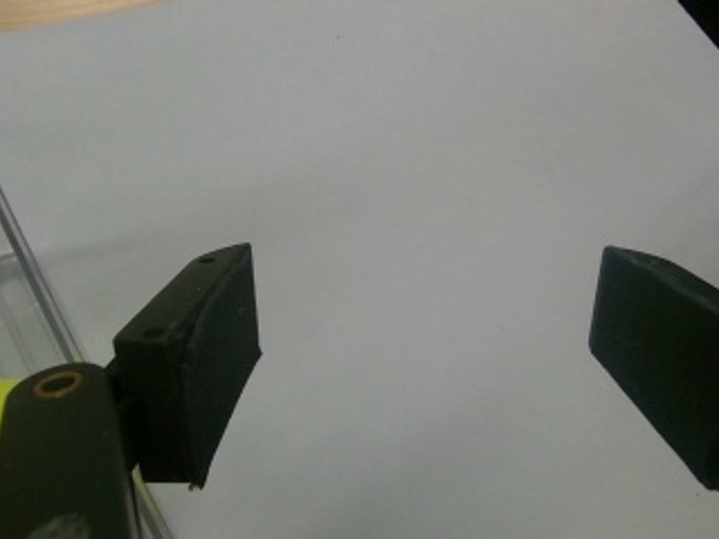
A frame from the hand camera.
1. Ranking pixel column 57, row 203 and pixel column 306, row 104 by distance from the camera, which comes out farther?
pixel column 306, row 104
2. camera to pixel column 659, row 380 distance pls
8.5cm
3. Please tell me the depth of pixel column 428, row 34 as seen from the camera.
32.6cm
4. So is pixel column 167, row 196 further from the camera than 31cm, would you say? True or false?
false
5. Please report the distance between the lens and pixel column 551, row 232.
29.5cm
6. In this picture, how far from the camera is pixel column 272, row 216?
24.3cm
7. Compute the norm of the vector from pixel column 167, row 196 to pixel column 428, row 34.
20.7cm
